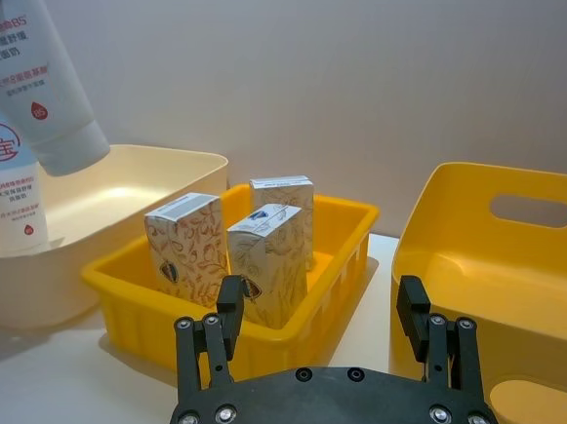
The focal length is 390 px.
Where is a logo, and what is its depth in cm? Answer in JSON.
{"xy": [2, 143], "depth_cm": 37.9}
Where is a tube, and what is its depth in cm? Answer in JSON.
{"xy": [33, 85], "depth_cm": 25.1}
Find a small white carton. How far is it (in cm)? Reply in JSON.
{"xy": [264, 242], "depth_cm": 27.5}
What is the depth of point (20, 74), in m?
0.246
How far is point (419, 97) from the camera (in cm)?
44.5
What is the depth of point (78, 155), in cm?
27.7
